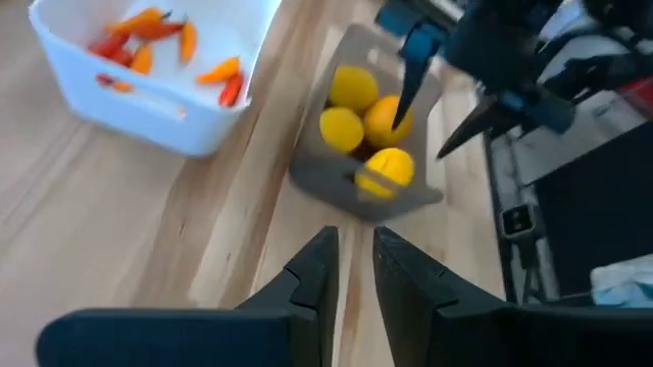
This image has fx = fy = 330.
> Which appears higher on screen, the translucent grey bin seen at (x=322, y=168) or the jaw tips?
In the photo, the translucent grey bin seen at (x=322, y=168) appears higher than the jaw tips.
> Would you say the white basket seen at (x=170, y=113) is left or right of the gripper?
Left!
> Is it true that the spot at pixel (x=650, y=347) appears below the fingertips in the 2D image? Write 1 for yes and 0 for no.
1.
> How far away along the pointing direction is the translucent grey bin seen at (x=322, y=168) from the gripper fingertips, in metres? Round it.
Roughly 0.19 m.
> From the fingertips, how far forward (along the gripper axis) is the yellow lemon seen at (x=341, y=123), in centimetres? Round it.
That'd be 24 cm.
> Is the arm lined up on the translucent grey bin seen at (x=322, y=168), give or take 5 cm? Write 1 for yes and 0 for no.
1
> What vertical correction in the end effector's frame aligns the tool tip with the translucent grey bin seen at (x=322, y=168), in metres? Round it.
You'd move 0.03 m down.
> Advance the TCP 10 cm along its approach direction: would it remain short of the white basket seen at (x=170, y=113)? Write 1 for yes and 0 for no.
1
